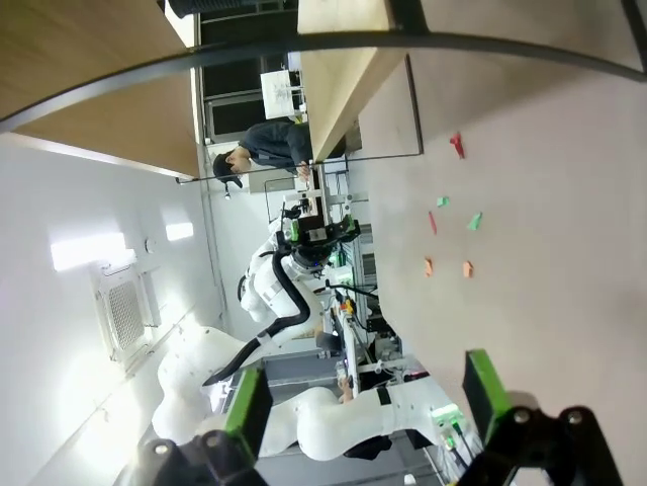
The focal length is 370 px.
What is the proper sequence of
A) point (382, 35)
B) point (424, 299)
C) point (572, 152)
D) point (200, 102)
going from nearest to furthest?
point (382, 35) → point (572, 152) → point (424, 299) → point (200, 102)

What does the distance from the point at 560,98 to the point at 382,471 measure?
371.4 cm

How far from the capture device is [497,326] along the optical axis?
35.3 centimetres

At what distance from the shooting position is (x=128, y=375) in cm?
255.1

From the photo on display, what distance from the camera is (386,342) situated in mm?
2325

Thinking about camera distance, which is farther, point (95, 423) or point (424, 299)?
point (95, 423)

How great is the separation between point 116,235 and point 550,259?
3033 millimetres

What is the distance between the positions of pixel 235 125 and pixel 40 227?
12.330 ft

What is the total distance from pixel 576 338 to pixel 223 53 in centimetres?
29.0

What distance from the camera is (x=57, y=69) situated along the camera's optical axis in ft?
0.516

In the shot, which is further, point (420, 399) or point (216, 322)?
point (216, 322)

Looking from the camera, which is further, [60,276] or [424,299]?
[60,276]

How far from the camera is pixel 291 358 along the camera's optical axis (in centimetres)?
569.8

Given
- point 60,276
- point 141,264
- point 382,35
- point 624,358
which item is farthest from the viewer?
point 141,264

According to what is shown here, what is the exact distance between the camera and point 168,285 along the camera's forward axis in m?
3.633

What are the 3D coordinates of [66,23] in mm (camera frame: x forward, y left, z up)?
(156, 155, 142)

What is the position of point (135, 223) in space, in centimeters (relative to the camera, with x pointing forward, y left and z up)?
(305.5, 163.2, 27.8)

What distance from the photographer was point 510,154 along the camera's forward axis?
0.289 meters

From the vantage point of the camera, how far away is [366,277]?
2155mm

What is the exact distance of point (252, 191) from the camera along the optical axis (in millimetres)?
5455

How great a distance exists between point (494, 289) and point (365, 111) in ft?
1.808

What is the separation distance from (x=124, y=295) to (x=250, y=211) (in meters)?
3.080

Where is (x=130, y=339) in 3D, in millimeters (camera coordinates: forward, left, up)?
(2669, 1500, -692)
